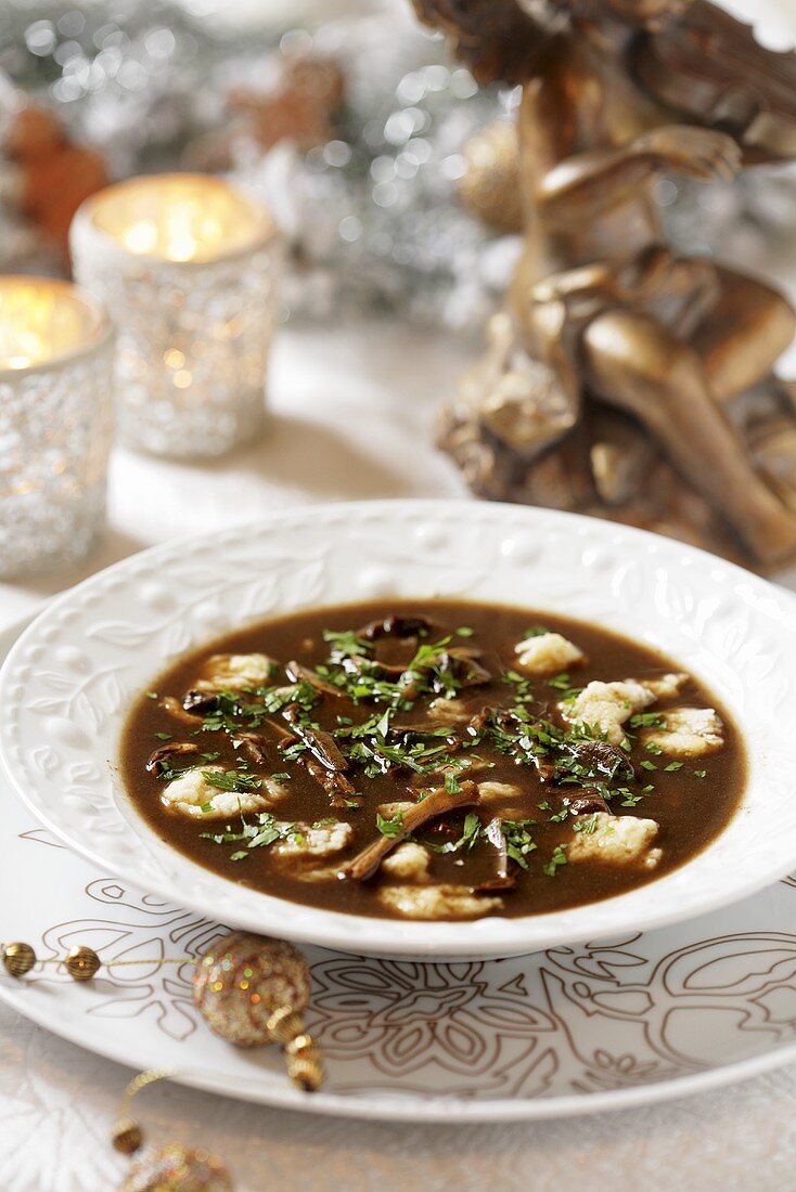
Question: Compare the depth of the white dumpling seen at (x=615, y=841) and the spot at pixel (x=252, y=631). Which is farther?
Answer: The spot at pixel (x=252, y=631).

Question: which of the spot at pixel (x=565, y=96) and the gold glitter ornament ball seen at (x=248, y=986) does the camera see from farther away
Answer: The spot at pixel (x=565, y=96).

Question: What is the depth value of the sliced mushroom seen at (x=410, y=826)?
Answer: ~0.511 m.

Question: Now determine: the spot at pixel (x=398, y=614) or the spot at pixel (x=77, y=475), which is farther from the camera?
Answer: The spot at pixel (x=77, y=475).

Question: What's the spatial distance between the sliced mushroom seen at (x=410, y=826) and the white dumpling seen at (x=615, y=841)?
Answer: ~0.047 m.

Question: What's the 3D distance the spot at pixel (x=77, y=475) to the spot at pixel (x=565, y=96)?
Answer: ~0.195 m.

